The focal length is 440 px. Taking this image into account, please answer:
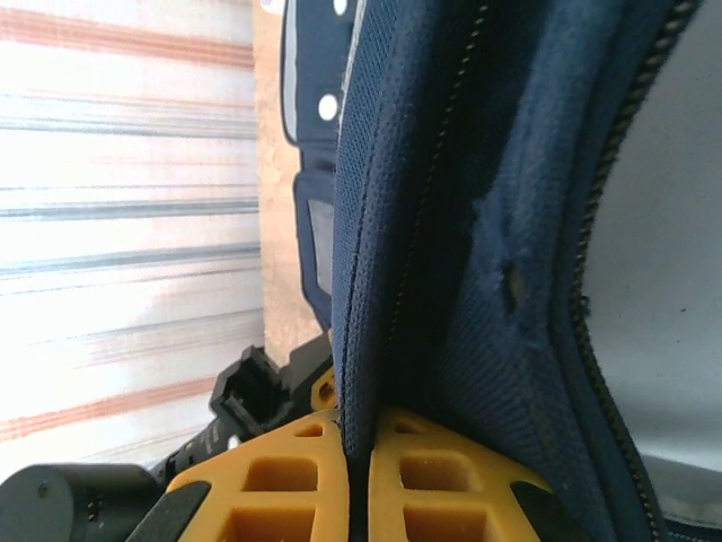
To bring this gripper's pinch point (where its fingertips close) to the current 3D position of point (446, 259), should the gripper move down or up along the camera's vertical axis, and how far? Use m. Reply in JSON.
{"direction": "up", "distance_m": 0.037}

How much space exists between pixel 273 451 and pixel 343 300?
0.027 m

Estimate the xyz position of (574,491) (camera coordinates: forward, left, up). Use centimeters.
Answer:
(6.4, -3.1, -3.2)

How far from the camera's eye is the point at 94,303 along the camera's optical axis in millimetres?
628

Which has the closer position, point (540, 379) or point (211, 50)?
point (540, 379)

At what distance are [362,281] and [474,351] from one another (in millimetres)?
21

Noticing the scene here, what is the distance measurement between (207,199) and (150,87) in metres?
0.170

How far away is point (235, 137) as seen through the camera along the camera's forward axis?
2.235 feet

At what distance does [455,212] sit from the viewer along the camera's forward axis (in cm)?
6.6

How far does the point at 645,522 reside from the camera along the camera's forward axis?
6.5 centimetres

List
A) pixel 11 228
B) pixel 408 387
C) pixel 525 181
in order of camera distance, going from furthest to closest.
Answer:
pixel 11 228 → pixel 408 387 → pixel 525 181

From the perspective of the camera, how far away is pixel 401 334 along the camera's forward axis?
78 millimetres

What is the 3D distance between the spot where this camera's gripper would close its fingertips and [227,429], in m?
0.190

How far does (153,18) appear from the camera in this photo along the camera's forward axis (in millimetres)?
587

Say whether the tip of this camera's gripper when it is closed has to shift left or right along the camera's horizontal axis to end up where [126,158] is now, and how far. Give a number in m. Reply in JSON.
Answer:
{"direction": "left", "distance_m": 0.329}

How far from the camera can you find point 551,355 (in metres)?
0.060

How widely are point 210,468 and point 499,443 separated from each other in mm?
46

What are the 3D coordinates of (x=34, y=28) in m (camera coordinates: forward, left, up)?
(0.523, 0.393, 0.288)

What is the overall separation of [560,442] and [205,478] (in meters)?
0.052

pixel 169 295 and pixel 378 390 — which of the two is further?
pixel 169 295

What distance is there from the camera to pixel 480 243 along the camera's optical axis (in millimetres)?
63

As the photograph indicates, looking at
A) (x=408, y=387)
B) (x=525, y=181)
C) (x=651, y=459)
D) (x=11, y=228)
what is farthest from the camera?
(x=11, y=228)

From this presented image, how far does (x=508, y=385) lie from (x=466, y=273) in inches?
0.71

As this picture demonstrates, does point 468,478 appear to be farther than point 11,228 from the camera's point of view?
No

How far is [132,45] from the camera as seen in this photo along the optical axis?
1.907 ft

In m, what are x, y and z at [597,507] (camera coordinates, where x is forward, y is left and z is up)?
(0.063, -0.034, -0.034)

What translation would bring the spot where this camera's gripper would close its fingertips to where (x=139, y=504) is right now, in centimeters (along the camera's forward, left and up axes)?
(14.5, 12.3, -9.2)
